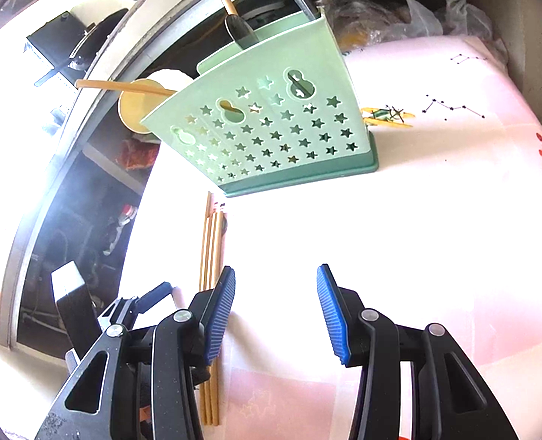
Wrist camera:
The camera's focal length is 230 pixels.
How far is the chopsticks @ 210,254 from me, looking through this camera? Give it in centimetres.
24.5 cm
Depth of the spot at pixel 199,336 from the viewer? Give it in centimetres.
7.2 cm
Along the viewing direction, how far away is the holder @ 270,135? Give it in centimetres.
17.9 cm
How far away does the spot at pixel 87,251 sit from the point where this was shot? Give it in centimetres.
103.2 cm
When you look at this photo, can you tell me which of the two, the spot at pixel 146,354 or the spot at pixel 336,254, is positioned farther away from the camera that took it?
the spot at pixel 336,254
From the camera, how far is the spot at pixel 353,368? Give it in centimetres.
12.8 cm
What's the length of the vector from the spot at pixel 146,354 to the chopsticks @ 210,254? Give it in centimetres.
18.1 cm
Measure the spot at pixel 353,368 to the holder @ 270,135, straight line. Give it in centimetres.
18.9 cm
